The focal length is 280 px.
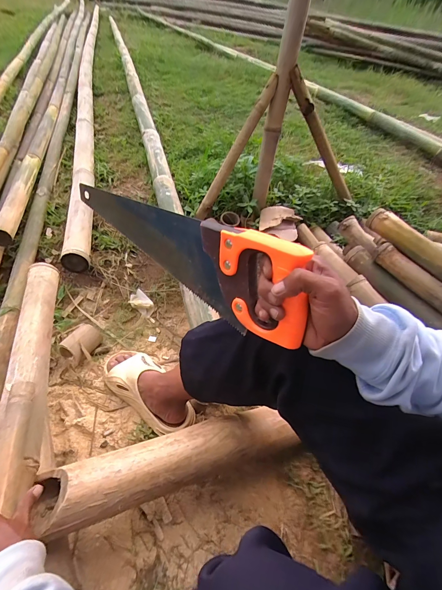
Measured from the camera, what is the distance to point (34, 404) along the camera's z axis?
456 millimetres

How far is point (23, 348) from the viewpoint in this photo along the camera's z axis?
0.519 meters

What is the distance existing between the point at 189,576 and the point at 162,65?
9.029ft

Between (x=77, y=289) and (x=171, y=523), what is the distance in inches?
26.17

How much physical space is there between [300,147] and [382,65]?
126.3cm

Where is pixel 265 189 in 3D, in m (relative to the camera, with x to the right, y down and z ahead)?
(0.170, -0.401, 1.070)

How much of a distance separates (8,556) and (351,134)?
2007 mm

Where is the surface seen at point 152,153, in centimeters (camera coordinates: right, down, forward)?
(-29.5, -60.7, 120.0)

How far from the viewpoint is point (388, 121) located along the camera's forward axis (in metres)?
1.639

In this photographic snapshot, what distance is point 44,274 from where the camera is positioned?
669 mm

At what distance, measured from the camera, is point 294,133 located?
5.159 ft

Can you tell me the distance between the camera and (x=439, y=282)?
2.361ft

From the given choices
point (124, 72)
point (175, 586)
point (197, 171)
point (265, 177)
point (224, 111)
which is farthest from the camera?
point (124, 72)

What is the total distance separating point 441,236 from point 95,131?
5.606 feet

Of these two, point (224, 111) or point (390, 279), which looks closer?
point (390, 279)

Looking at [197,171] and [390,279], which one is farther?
[197,171]

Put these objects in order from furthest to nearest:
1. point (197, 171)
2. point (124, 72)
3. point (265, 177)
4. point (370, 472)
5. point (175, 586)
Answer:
point (124, 72)
point (197, 171)
point (265, 177)
point (175, 586)
point (370, 472)

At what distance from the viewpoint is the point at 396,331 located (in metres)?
0.284

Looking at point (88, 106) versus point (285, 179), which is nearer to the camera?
point (285, 179)

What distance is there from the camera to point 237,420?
54.5 centimetres

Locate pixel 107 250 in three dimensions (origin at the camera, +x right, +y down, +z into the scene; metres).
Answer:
(-0.385, -0.150, 0.952)

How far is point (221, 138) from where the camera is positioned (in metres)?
1.390

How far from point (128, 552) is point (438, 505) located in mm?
478
